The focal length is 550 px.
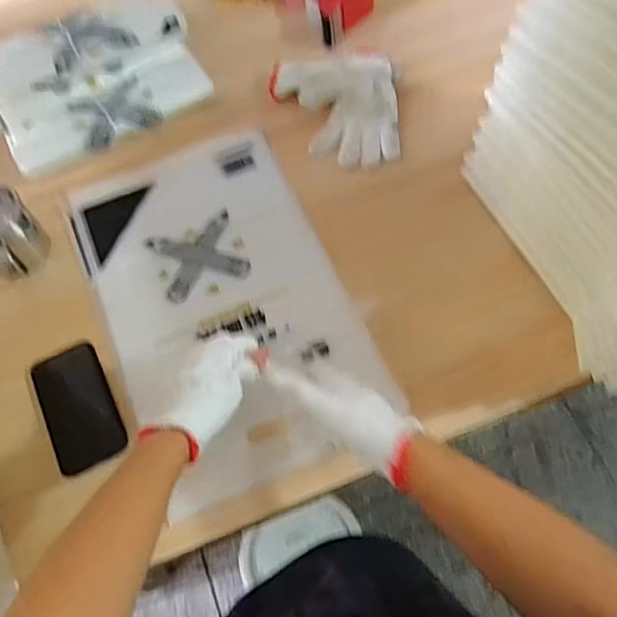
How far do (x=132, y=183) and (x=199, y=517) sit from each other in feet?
1.542

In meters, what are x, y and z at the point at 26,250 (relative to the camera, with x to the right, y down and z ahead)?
(-0.366, -0.075, 0.712)

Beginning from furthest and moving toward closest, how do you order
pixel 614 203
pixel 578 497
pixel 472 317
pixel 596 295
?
pixel 578 497 > pixel 472 317 > pixel 596 295 > pixel 614 203

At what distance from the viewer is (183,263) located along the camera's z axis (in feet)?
2.389

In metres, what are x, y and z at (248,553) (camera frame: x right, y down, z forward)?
(-0.124, 0.509, 1.137)

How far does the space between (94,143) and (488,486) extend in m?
0.711

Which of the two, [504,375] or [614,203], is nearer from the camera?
[614,203]

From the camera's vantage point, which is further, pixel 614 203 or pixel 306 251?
pixel 306 251

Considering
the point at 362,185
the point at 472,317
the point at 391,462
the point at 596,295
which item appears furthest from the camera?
the point at 362,185

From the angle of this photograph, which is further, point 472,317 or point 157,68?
point 157,68

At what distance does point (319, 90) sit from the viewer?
80.1 centimetres

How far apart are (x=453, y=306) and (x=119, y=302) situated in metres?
0.430

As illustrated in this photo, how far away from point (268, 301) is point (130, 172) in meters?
0.298

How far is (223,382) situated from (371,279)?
314mm

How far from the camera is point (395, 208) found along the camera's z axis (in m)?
0.759

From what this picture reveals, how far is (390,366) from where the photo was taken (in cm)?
70.5

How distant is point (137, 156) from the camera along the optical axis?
2.631 ft

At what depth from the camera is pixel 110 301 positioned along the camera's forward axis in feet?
2.333

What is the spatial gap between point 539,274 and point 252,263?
366mm

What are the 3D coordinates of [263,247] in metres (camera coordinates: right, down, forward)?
(-0.061, -0.082, 0.737)

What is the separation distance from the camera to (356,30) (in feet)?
3.102

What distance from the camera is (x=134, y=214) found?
2.515 ft

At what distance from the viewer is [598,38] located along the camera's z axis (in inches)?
17.79
